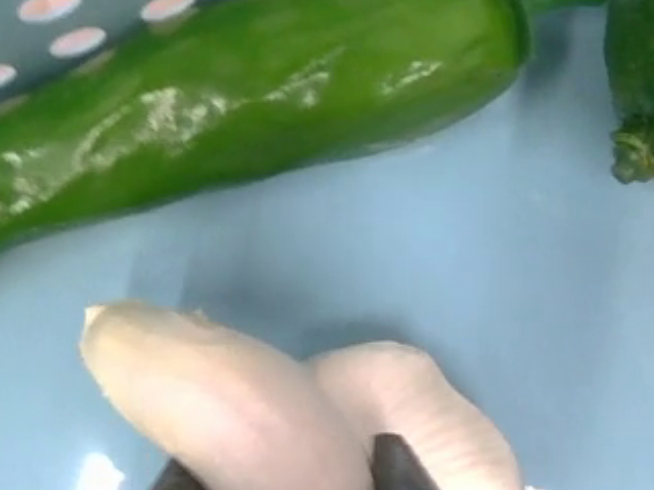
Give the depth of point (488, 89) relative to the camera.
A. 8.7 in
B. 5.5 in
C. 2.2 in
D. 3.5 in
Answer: B
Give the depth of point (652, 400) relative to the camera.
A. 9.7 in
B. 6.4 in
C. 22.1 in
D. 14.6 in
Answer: B
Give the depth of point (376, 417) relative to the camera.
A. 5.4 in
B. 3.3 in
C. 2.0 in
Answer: A
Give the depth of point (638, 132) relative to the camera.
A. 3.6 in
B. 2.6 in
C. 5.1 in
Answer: C
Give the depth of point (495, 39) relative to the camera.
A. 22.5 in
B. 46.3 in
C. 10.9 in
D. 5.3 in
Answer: D
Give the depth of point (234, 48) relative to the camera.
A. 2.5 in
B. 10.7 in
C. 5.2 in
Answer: C
